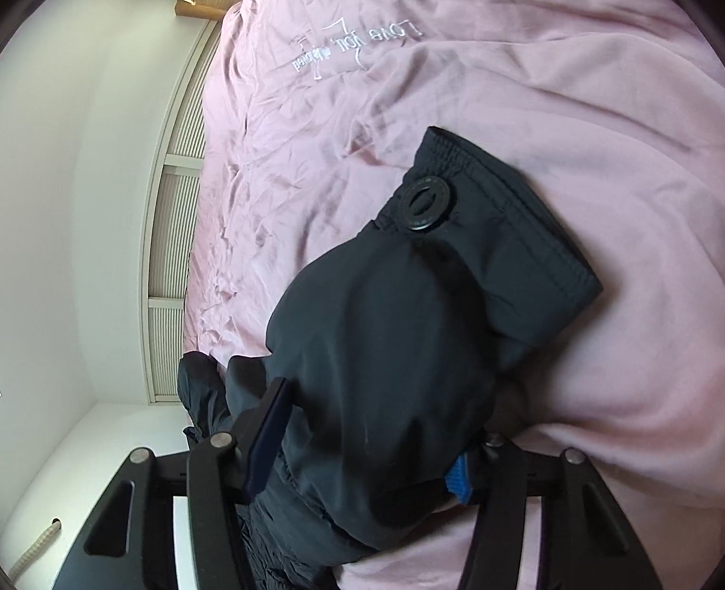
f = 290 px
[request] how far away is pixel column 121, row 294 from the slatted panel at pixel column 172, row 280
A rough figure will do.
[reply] About 30 cm
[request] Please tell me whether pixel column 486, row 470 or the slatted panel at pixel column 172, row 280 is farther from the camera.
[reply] The slatted panel at pixel column 172, row 280
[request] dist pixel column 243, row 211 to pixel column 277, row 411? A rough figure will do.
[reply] About 49 cm
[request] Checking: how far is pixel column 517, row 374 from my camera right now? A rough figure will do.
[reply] About 9 cm
